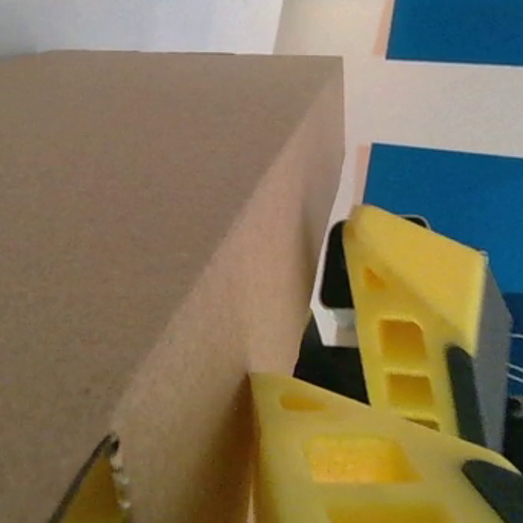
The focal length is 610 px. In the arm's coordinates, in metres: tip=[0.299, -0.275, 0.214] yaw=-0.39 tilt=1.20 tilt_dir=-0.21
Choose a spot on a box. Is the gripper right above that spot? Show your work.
Box: pixel (6, 272)
Spot straight below the gripper: left of the picture
Offset right in the picture ~ -0.014 m, after correcting for the viewing angle (in raw pixels, the point is right of the landing spot)
Offset up in the picture ~ 0.024 m
Picture right, in the arm's axes = (cos(yaw), sin(yaw)) = (cos(-0.39), sin(-0.39)) = (0.925, -0.380)
Picture up, in the arm's axes = (-sin(yaw), cos(yaw)) = (0.380, 0.925)
Move = offset right * picture right + offset up * picture up = -0.014 * (0.925, -0.380) + 0.024 * (0.380, 0.925) = (-0.004, 0.028) m
New position = tip + move = (0.299, -0.275) + (-0.004, 0.028) = (0.295, -0.247) m
Length of the move = sqrt((-0.004)**2 + 0.028**2) = 0.028 m
Lined up (within 0.02 m)? 0.028 >= 0.02, so no
